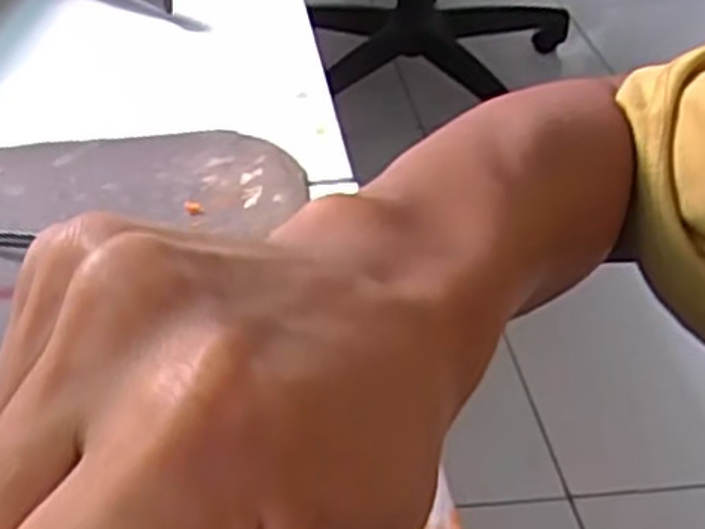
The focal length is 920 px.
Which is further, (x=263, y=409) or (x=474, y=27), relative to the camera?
(x=474, y=27)

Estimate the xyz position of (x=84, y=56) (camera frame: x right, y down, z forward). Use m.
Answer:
(-0.148, -0.115, 0.486)

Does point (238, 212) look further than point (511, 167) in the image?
Yes

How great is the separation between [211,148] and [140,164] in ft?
0.093

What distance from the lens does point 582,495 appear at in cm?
114.4

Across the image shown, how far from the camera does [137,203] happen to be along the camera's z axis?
0.327 m

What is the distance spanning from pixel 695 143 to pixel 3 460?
0.272 m

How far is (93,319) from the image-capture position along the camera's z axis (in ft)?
0.434

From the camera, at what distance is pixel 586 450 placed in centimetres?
113.5

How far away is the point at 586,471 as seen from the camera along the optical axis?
1.140 meters

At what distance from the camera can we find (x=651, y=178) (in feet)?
1.136

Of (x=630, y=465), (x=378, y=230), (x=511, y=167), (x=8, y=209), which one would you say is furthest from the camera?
(x=630, y=465)

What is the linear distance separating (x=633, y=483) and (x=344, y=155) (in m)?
0.916

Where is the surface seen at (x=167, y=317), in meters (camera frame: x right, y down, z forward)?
(-0.027, 0.008, 0.132)

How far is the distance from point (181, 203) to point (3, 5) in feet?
0.713

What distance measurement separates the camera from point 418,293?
0.198 m

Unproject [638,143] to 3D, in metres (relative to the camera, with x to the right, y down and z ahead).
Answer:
(0.100, -0.044, 0.349)

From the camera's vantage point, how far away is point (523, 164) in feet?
0.969

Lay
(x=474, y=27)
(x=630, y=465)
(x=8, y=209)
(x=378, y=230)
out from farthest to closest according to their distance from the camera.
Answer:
(x=474, y=27) > (x=630, y=465) > (x=8, y=209) > (x=378, y=230)

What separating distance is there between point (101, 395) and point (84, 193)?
21.5 centimetres

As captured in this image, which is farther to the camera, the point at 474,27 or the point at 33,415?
the point at 474,27

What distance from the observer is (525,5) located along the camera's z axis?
73.07 inches

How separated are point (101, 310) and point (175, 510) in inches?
1.22
